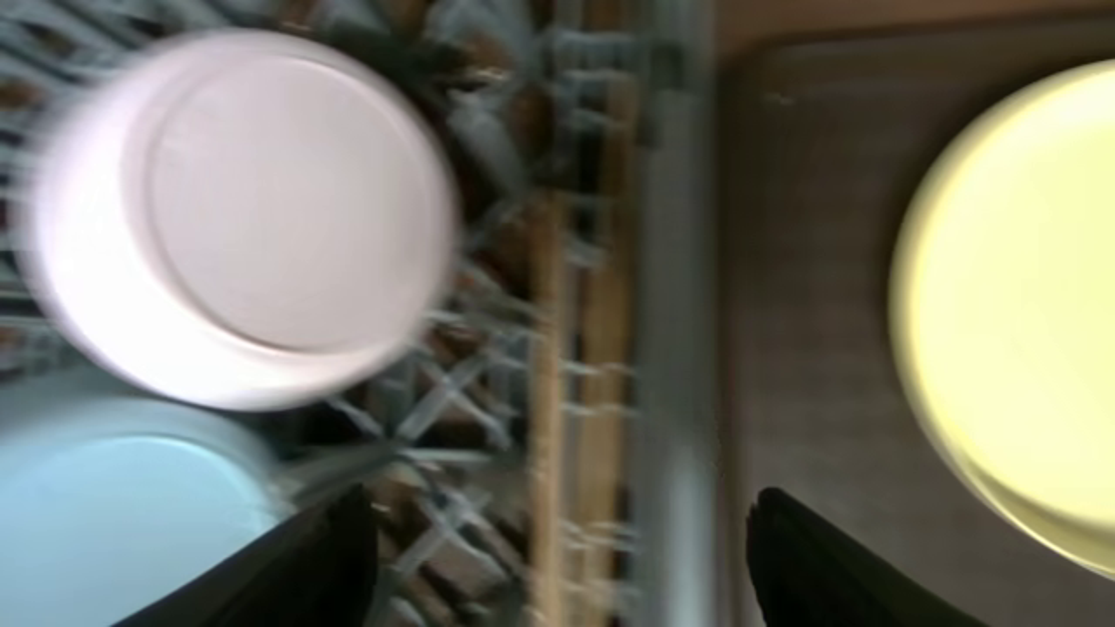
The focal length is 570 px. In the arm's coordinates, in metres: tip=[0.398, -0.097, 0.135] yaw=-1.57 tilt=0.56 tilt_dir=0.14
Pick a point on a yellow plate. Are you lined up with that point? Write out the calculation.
Yellow plate: at (1004, 260)
Spot straight below the gripper: (587, 432)
Gap right in the image: about 0.163 m
Gap up in the image: about 0.069 m
Image right, in the arm's axes = (cos(yaw), sin(yaw)) = (cos(-1.57), sin(-1.57)) = (0.001, -1.000)
Image up, in the arm's axes = (-sin(yaw), cos(yaw)) = (1.000, 0.001)
Move = gap right * image right + gap up * image up = 0.163 * (0.001, -1.000) + 0.069 * (1.000, 0.001) = (0.069, -0.163) m
Target = tip + move = (0.398, -0.097) + (0.069, -0.163) = (0.467, -0.260) m
Distance to move = sqrt(0.069^2 + (-0.163)^2) = 0.177 m
Lined up (within 0.02 m)? 0.177 >= 0.02, so no
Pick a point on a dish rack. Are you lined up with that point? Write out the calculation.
Dish rack: at (540, 479)
Spot straight below the gripper: (587, 432)
Gap right in the image: about -0.018 m
Gap up in the image: about -0.018 m
Image right, in the arm's axes = (cos(yaw), sin(yaw)) = (cos(-1.57), sin(-1.57)) = (0.001, -1.000)
Image up, in the arm's axes = (-sin(yaw), cos(yaw)) = (1.000, 0.001)
Move = gap right * image right + gap up * image up = -0.018 * (0.001, -1.000) + (-0.018) * (1.000, 0.001) = (-0.018, 0.018) m
Target = tip + move = (0.398, -0.097) + (-0.018, 0.018) = (0.380, -0.079) m
Distance to move = sqrt((-0.018)^2 + 0.018^2) = 0.025 m
Lined up (within 0.02 m)? 0.025 >= 0.02, so no
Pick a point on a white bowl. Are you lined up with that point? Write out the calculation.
White bowl: at (237, 211)
Spot straight below the gripper: (587, 432)
Gap right in the image: about -0.085 m
Gap up in the image: about 0.063 m
Image right, in the arm's axes = (cos(yaw), sin(yaw)) = (cos(-1.57), sin(-1.57)) = (0.001, -1.000)
Image up, in the arm's axes = (-sin(yaw), cos(yaw)) = (1.000, 0.001)
Move = gap right * image right + gap up * image up = -0.085 * (0.001, -1.000) + 0.063 * (1.000, 0.001) = (0.063, 0.085) m
Target = tip + move = (0.398, -0.097) + (0.063, 0.085) = (0.461, -0.012) m
Distance to move = sqrt(0.063^2 + 0.085^2) = 0.106 m
Lined up (within 0.02 m)? 0.106 >= 0.02, so no
